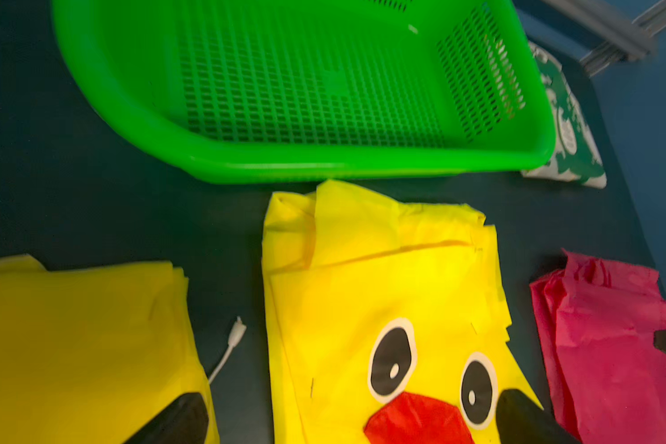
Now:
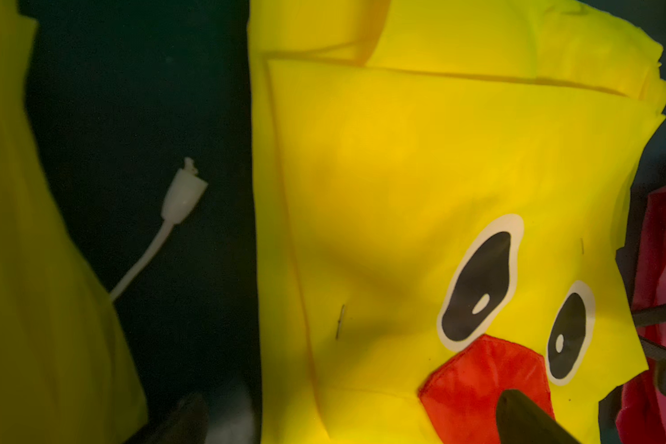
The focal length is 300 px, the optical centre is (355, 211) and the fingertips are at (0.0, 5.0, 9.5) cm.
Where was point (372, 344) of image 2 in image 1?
[330, 399]
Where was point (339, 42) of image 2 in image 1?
[298, 259]
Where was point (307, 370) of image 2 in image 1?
[297, 416]
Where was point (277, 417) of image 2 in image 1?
out of view
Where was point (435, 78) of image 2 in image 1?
[345, 261]
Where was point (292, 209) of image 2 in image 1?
[285, 332]
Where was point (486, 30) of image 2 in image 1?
[367, 236]
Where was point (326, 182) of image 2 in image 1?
[297, 320]
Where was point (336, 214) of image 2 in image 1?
[305, 330]
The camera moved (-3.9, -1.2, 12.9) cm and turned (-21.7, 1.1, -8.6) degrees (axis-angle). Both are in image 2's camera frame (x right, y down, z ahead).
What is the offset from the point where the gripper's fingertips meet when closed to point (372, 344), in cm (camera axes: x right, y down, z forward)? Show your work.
Same point in image 1: (330, 399)
Lens distortion: small, but non-square pixels can throw off triangulation
Depth by eye ≈ 11.0 cm
Right of the camera ≈ 0.6 cm
Down from the camera ≈ 4.6 cm
Offset = (right, down, depth) - fingertips = (0.6, 4.6, 11.0) - (0.0, 5.0, 9.5) = (0.6, -0.4, 1.5) cm
Between the fingers? no
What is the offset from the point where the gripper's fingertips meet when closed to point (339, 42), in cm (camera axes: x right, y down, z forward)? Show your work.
Same point in image 1: (298, 259)
Lens distortion: small, but non-square pixels can throw off triangulation
Depth by eye ≈ 8.9 cm
Right of the camera ≈ -0.5 cm
Down from the camera ≈ -4.7 cm
Offset = (right, down, depth) - fingertips = (-0.5, -4.7, 8.9) - (0.0, 5.0, 9.5) = (-0.5, -9.7, -0.6) cm
Between the fingers? no
